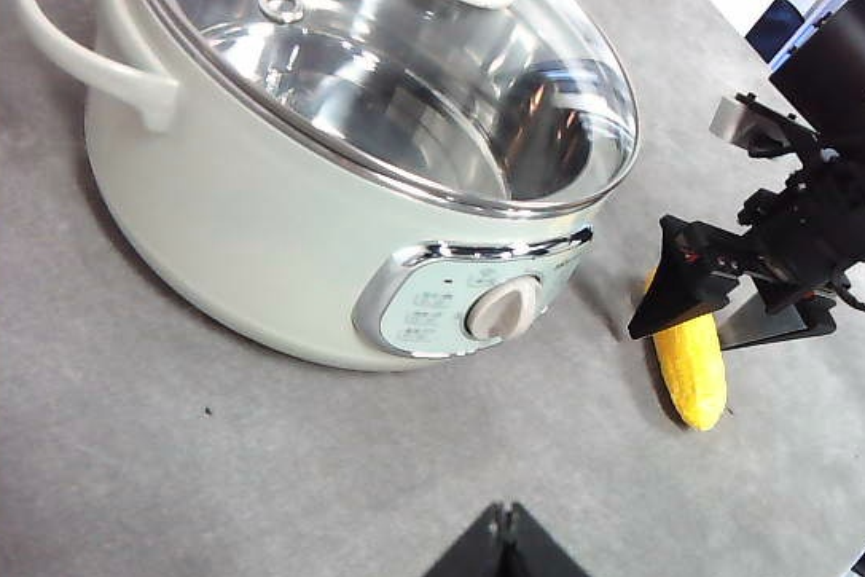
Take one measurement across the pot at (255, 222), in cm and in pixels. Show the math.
True span ≈ 23.4 cm
Edges: (96, 185), (618, 185)
Span in the image = 618 - 96 = 522 px
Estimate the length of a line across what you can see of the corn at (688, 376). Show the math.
True span ≈ 4.3 cm
Edges: (664, 384), (725, 366)
Span in the image = √((725 - 664)² + (384 - 366)²) = 64 px
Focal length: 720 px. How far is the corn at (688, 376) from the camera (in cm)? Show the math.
Depth = focal length × true span / span in the image = 720 × 4.3 / 64 = 48.4 cm
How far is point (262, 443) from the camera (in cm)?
33.3
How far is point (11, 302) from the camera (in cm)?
31.4
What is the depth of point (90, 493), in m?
0.288
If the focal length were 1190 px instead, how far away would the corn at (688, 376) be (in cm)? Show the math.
Depth = focal length × true span / span in the image = 1190 × 4.3 / 64 = 80.0 cm
